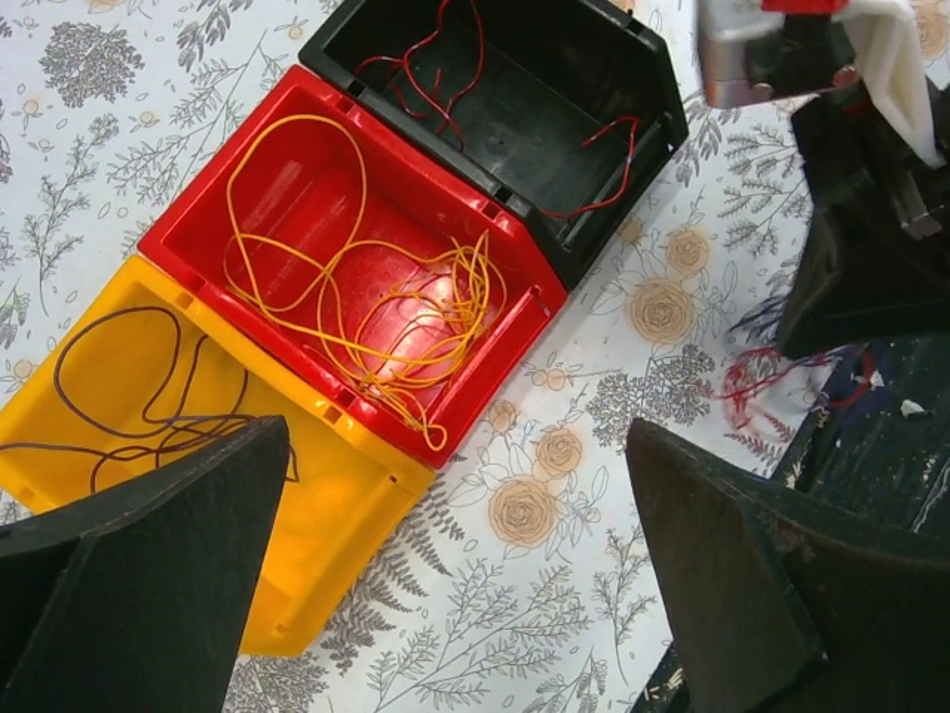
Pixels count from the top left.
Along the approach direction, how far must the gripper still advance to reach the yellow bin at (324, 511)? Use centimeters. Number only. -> 7
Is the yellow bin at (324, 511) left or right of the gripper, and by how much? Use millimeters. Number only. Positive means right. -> -79
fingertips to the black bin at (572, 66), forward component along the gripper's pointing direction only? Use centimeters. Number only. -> 26
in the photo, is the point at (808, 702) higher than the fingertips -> No.
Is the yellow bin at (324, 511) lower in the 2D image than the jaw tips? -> Yes.
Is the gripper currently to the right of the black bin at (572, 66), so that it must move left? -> No.
